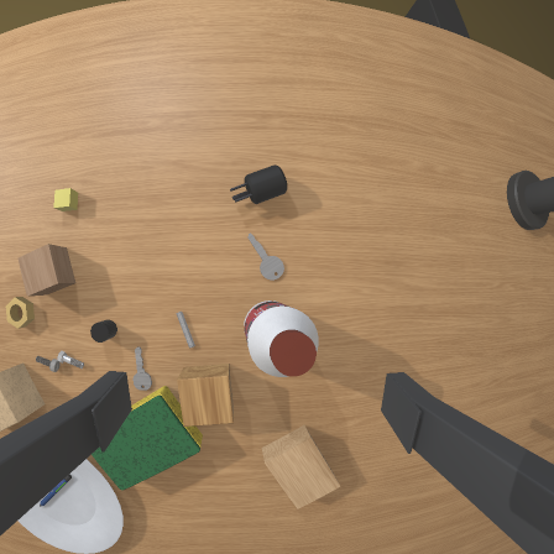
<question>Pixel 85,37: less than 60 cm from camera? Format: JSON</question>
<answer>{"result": true}</answer>
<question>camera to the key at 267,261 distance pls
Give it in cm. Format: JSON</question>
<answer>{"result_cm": 35.5}</answer>
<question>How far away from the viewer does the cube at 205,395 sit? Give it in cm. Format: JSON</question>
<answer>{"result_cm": 29.9}</answer>
